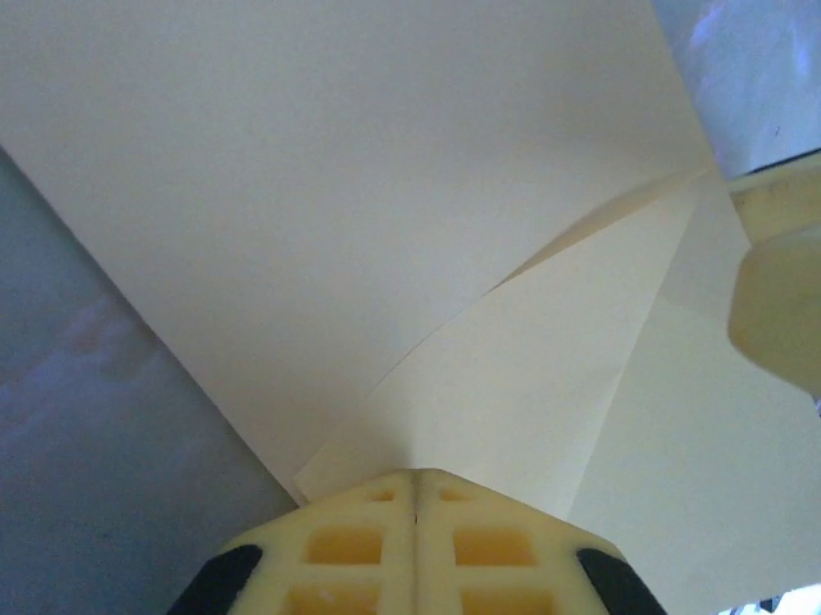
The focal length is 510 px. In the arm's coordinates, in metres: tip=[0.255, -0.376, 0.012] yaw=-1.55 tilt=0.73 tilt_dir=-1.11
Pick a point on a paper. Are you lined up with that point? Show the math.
Paper: pixel (386, 192)
Spot straight below the gripper: (416, 464)
Offset right in the image ~ -0.007 m
Offset up in the image ~ 0.050 m
Image right, in the arm's axes = (cos(yaw), sin(yaw)) = (cos(-1.55), sin(-1.55)) = (0.021, -1.000)
Image up, in the arm's axes = (-sin(yaw), cos(yaw)) = (1.000, 0.021)
Move = offset right * image right + offset up * image up = -0.007 * (0.021, -1.000) + 0.050 * (1.000, 0.021) = (0.050, 0.008) m
New position = tip + move = (0.255, -0.376) + (0.050, 0.008) = (0.305, -0.368) m
Length of the move = sqrt(0.050**2 + 0.008**2) = 0.051 m
Lined up (within 0.02 m)? 0.051 >= 0.02, so no
